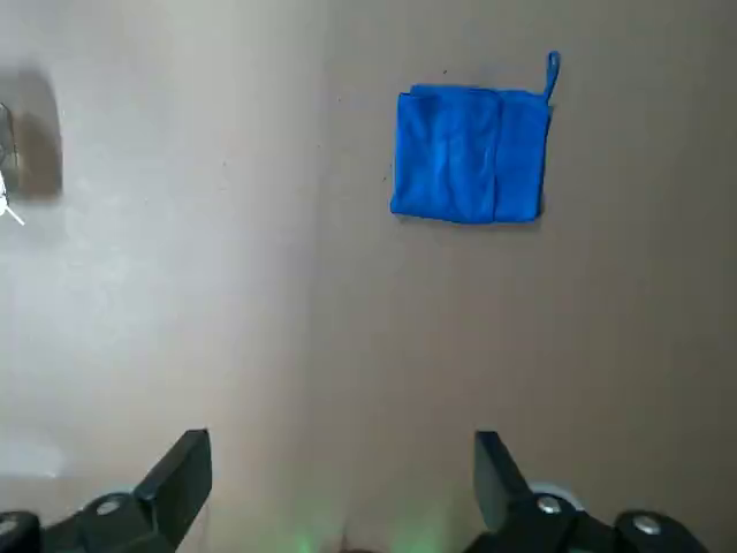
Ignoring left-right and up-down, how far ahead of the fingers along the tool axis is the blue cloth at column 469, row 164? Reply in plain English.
The forward distance from the fingertips along the gripper's axis to the blue cloth at column 469, row 164 is 37.0 cm.
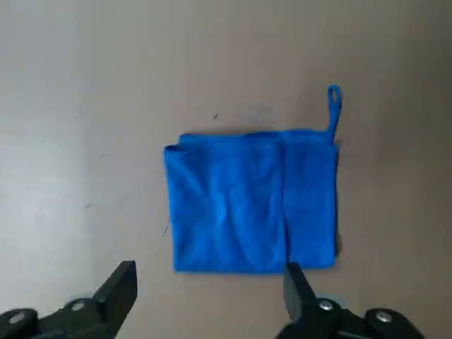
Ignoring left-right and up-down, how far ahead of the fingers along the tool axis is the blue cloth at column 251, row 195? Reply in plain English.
The forward distance from the fingertips along the gripper's axis to the blue cloth at column 251, row 195 is 12.1 cm.
